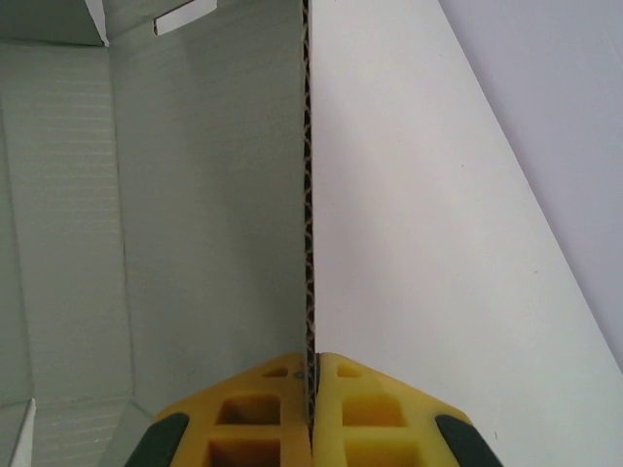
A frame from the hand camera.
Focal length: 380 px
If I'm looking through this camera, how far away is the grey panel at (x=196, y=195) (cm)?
14.3cm
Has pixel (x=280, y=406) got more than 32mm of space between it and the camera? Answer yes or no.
yes
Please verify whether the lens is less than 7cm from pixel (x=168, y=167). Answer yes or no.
no
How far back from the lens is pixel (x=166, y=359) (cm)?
15.9cm
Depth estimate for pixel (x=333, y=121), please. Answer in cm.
30.0cm
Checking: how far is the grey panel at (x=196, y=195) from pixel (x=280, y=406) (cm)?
9.5cm
